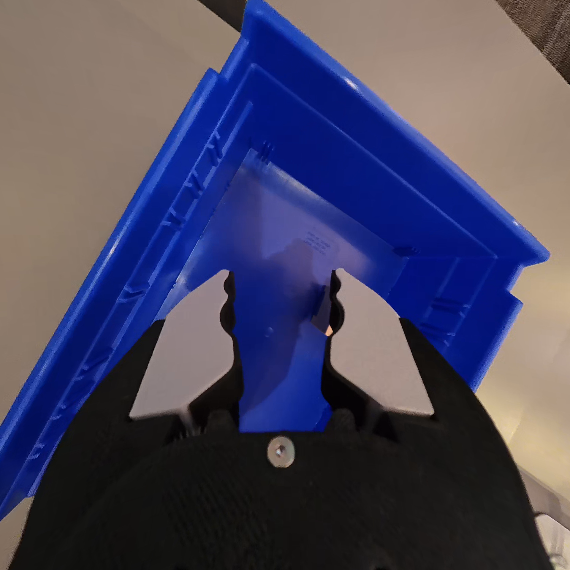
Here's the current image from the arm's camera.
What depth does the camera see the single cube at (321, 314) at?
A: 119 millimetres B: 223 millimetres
B
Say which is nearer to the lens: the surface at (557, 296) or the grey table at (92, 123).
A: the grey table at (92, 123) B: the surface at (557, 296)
A
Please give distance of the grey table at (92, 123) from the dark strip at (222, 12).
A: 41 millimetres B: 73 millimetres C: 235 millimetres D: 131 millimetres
D
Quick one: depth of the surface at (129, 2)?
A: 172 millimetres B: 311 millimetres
A
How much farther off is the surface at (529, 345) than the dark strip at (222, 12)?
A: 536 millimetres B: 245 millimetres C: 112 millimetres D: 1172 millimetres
C
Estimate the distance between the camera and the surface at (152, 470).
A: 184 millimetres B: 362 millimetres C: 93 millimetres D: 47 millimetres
D
